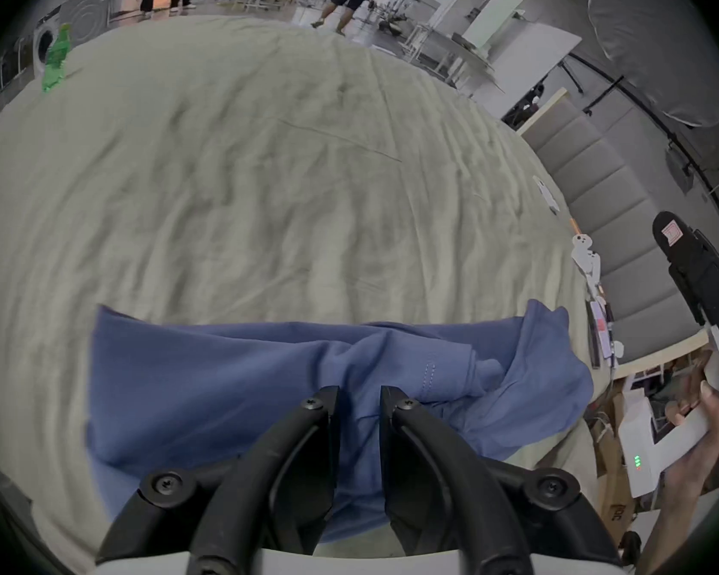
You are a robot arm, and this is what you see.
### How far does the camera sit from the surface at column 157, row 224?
12.4 centimetres.

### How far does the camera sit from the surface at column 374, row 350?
11.8 centimetres.

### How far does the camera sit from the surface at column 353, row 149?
23.8 centimetres.

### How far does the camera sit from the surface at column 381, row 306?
17.5 centimetres.

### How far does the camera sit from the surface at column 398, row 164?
26.0 centimetres.

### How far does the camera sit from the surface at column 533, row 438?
14.7 centimetres.

